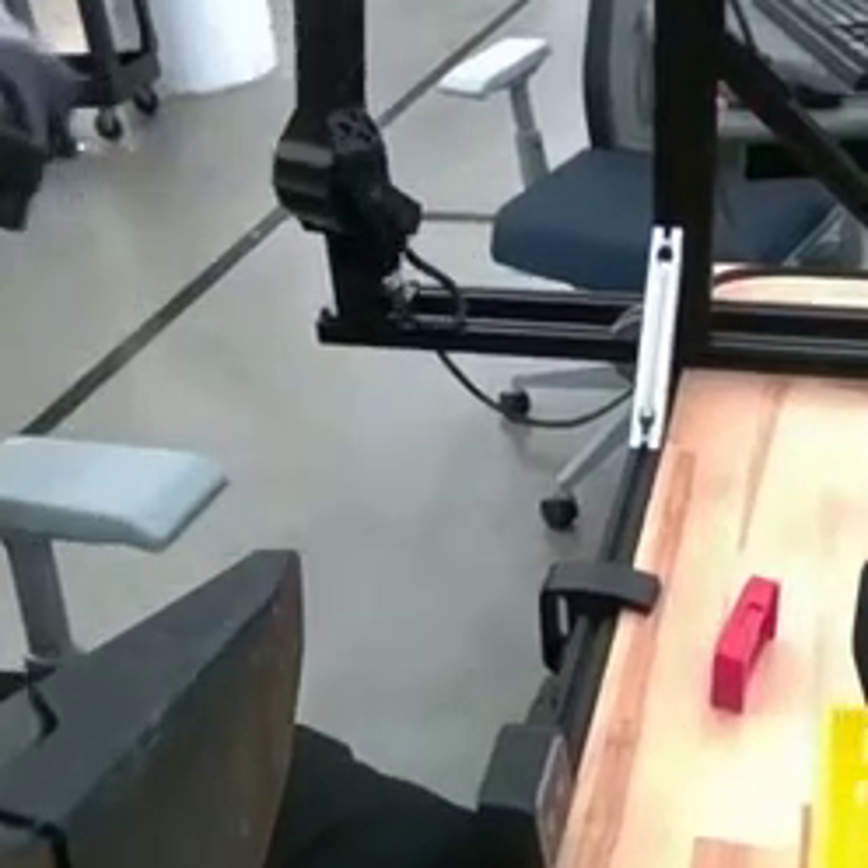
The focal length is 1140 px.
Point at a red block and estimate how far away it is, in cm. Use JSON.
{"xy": [750, 624], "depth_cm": 54.9}
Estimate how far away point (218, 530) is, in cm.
224.1
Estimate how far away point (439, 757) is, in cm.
168.2
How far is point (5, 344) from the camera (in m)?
3.047
